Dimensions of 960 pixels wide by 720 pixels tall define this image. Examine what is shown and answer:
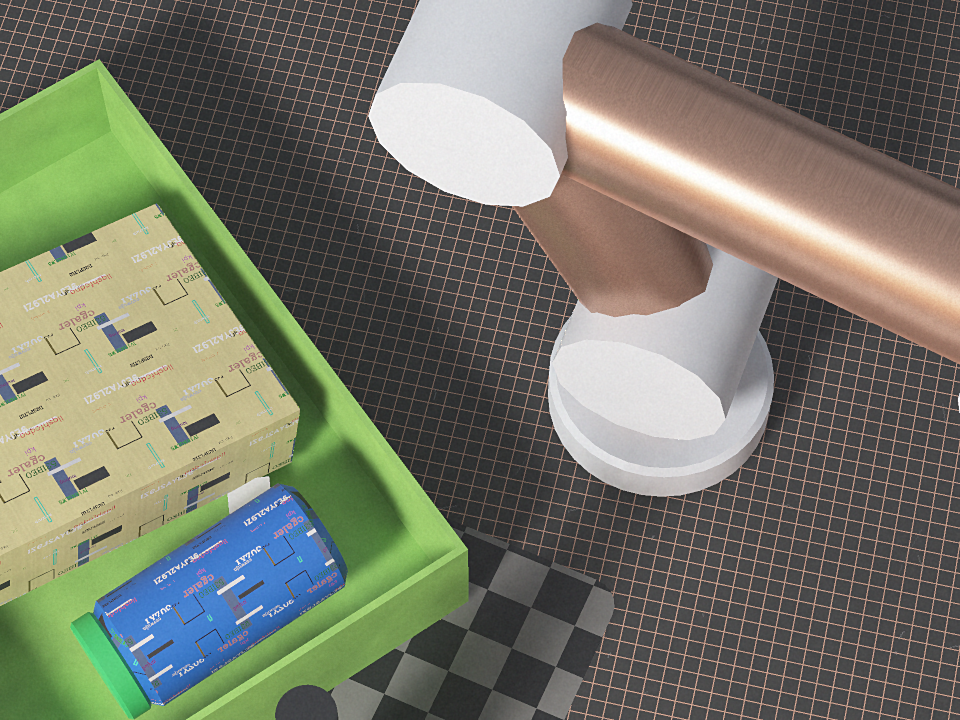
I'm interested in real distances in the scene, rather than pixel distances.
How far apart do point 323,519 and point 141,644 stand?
0.516 ft

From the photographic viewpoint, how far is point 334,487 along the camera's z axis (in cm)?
158.8

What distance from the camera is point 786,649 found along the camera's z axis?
1.544 meters

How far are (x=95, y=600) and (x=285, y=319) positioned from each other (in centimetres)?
19.8

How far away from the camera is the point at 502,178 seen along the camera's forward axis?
53.13 inches

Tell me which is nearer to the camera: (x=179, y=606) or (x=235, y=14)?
(x=179, y=606)

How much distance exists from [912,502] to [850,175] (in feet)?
1.117

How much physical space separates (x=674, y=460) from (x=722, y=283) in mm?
132

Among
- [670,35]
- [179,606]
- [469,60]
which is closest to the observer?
[469,60]

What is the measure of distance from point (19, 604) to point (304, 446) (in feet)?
0.630

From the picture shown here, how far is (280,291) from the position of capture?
5.426 feet

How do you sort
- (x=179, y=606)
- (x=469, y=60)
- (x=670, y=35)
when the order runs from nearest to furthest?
(x=469, y=60)
(x=179, y=606)
(x=670, y=35)

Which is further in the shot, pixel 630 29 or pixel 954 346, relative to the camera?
pixel 630 29

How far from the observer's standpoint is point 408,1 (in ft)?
5.757

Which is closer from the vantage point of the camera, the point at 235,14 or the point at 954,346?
the point at 954,346

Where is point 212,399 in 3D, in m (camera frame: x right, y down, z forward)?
(-0.153, 0.023, 1.529)

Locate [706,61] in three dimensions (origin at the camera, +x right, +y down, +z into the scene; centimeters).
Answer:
(14.7, -19.4, 173.3)

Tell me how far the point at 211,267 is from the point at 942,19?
0.506m

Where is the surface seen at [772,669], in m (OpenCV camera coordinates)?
(0.169, 0.178, 1.538)

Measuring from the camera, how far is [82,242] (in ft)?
5.164

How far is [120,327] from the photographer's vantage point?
1.546 metres

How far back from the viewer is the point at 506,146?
1321 mm

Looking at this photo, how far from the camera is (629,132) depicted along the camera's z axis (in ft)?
4.308
